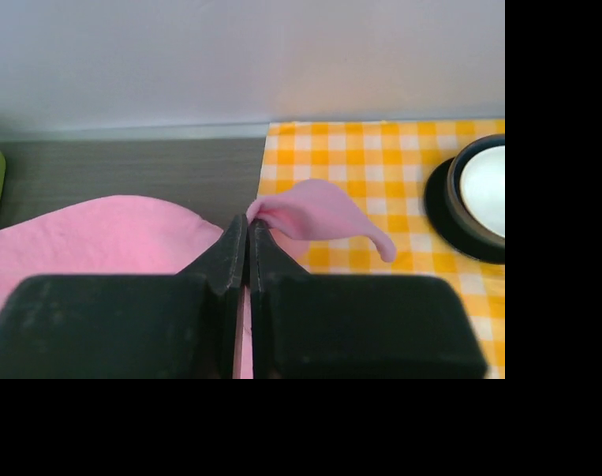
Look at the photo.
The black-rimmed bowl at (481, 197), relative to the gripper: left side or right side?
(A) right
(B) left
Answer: A
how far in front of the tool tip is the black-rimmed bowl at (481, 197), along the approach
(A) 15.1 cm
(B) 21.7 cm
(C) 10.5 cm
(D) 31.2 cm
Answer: A
